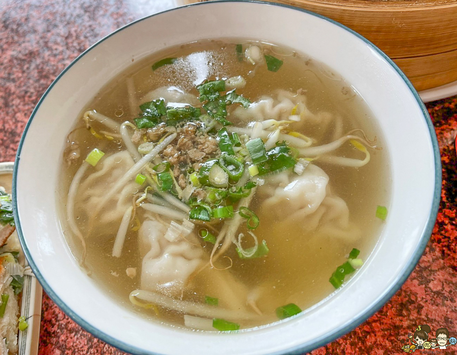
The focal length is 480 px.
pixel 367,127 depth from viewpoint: 214 millimeters
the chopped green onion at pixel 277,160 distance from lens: 208 millimeters
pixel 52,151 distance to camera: 207 millimeters
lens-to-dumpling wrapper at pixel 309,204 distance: 207 millimeters
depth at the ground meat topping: 211 millimeters
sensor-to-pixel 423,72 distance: 220 millimeters
